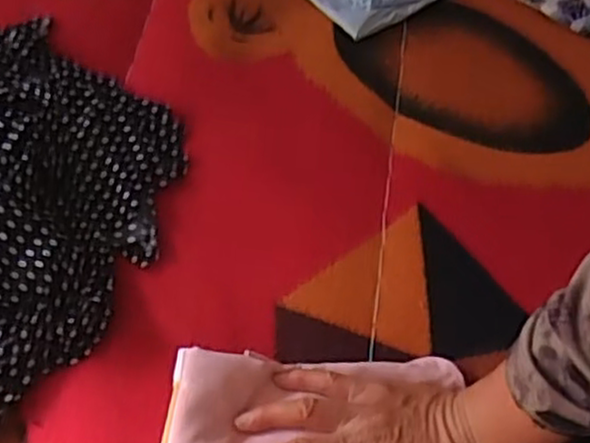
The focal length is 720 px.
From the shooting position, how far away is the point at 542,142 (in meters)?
0.557

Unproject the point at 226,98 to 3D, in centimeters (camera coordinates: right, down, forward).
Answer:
(-5.6, -10.0, 58.5)

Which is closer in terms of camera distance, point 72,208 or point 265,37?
point 72,208

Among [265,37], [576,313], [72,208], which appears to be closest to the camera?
[576,313]

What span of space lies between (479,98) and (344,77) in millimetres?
110

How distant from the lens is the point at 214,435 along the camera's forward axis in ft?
1.435

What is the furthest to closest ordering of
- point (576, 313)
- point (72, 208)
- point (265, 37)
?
point (265, 37), point (72, 208), point (576, 313)

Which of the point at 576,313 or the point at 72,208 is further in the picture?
the point at 72,208

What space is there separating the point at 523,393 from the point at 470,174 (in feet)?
0.661

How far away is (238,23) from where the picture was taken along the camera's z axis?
2.064ft

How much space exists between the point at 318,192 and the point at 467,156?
116 mm

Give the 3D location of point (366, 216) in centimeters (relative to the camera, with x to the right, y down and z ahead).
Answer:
(5.3, -0.4, 54.2)

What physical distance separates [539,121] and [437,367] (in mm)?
216

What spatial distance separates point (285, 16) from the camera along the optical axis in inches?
24.68

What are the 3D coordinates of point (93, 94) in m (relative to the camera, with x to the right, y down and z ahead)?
(-0.160, -0.101, 0.565)

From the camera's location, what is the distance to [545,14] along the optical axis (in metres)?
0.612

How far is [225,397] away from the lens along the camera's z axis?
44.8cm

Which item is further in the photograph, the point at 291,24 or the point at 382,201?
the point at 291,24

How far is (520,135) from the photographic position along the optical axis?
22.04 inches

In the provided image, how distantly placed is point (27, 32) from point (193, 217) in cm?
22.9

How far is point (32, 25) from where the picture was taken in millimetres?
613

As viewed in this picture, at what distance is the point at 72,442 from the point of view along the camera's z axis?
0.454m

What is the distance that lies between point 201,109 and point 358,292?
0.193m
